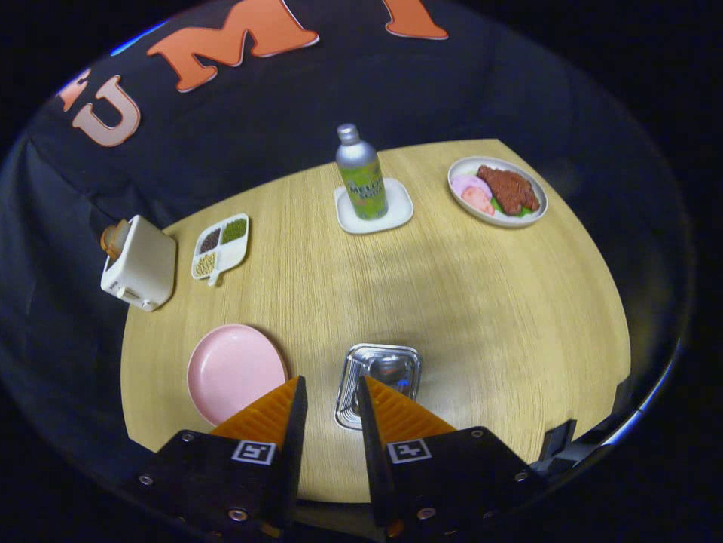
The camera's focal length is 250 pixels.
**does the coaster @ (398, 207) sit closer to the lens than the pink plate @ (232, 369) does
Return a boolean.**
false

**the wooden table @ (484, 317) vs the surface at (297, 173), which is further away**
Probably the surface at (297, 173).

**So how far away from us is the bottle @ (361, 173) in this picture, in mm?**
I'd estimate 332 mm.

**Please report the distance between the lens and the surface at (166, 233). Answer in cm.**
Roughly 62.9 cm from the viewpoint.

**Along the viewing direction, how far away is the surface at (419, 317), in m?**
0.327 m, roughly.

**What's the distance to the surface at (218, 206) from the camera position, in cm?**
It's roughly 61.8 cm from the lens.

